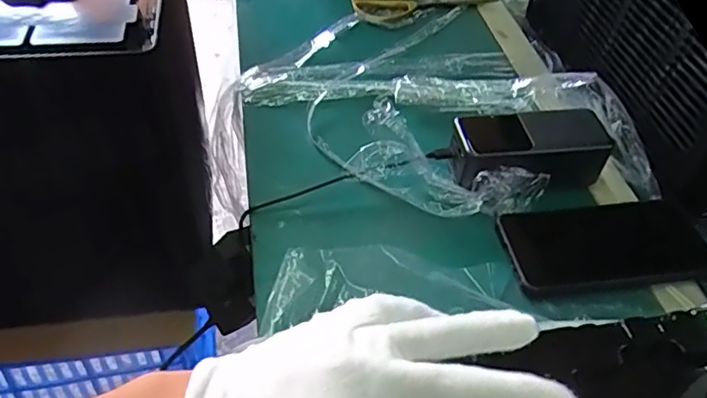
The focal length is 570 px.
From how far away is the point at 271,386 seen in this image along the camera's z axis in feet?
0.789

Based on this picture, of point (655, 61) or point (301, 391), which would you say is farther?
point (655, 61)

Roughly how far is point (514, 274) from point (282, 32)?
1.447 ft

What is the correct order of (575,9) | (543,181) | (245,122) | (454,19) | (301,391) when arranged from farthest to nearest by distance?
1. (454,19)
2. (575,9)
3. (245,122)
4. (543,181)
5. (301,391)

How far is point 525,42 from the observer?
2.232 feet

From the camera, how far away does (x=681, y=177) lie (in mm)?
487

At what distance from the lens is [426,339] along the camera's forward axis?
9.81 inches

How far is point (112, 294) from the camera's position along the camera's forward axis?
105.2 cm

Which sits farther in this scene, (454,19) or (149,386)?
(454,19)

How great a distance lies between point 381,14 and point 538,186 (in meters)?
0.325

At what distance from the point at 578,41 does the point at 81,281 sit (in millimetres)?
888

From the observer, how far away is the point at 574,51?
0.641 metres

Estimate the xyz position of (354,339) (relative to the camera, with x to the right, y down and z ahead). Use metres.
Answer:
(0.001, 0.061, 0.249)

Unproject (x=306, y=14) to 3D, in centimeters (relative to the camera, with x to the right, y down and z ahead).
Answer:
(-5.9, -23.2, 71.7)

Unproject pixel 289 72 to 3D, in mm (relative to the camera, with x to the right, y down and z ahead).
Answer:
(-67, -133, 602)

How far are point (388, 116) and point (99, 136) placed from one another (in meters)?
0.521

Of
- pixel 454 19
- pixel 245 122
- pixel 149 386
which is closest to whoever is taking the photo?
pixel 149 386

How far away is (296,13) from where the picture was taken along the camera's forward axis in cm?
71.8

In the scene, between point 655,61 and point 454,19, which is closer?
point 655,61

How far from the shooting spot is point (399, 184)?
1.624 ft

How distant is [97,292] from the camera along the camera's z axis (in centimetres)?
104.1

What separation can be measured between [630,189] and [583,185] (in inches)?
1.85

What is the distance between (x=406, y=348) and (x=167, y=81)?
0.656 meters
